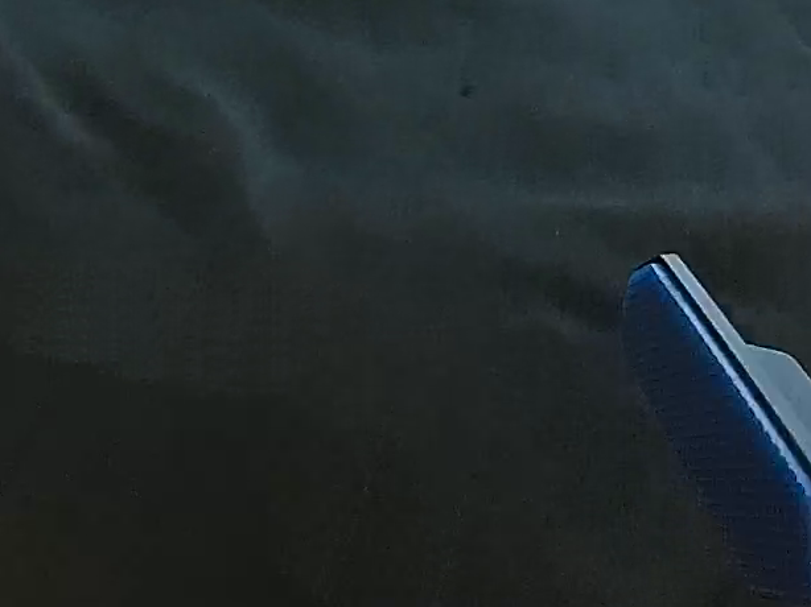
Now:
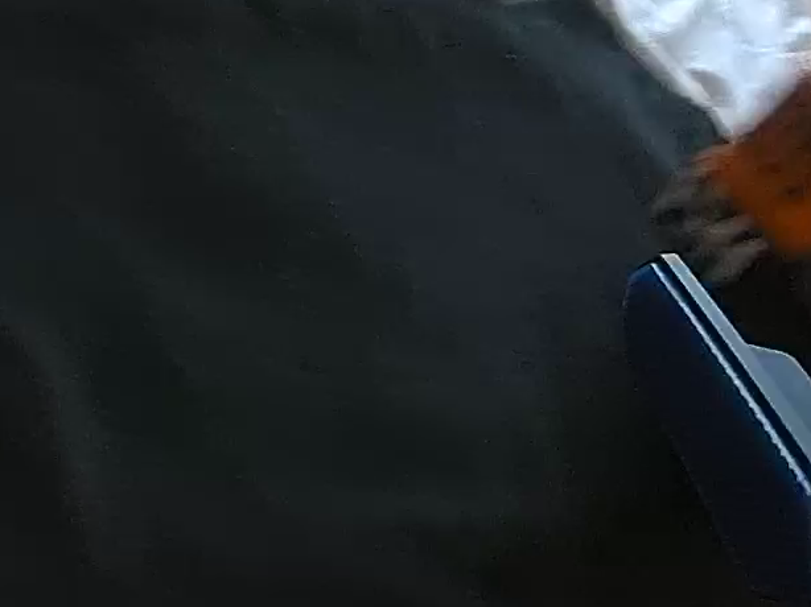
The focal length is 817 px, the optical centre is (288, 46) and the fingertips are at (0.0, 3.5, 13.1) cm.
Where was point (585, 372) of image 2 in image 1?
[779, 79]
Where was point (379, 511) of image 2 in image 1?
[557, 205]
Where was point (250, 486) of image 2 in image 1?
[421, 190]
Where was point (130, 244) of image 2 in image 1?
[290, 21]
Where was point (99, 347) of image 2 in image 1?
[273, 98]
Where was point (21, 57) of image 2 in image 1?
out of view
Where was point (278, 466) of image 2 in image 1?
[447, 172]
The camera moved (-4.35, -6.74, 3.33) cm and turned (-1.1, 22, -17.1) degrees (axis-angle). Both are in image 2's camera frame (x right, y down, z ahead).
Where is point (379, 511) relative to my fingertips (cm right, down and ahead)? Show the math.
Match in image 1: (557, 205)
Lens distortion: too large to triangulate
Depth by eye ~ 16.9 cm
Right of the camera ~ 2.2 cm
Down from the camera ~ 11.0 cm
Offset = (right, down, depth) - fingertips = (2.2, 11.0, 16.9) - (0.0, 3.5, 13.1) = (2.2, 7.5, 3.8) cm
Is that point where the fingertips would close? no
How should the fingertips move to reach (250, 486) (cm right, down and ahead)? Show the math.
Match in image 1: (421, 190)
Lens distortion: too large to triangulate
Depth by eye ~ 15.5 cm
Right of the camera ~ -0.8 cm
Down from the camera ~ 9.3 cm
Offset = (right, down, depth) - fingertips = (-0.8, 9.3, 15.5) - (0.0, 3.5, 13.1) = (-0.8, 5.8, 2.4) cm
Is that point where the fingertips would close? no
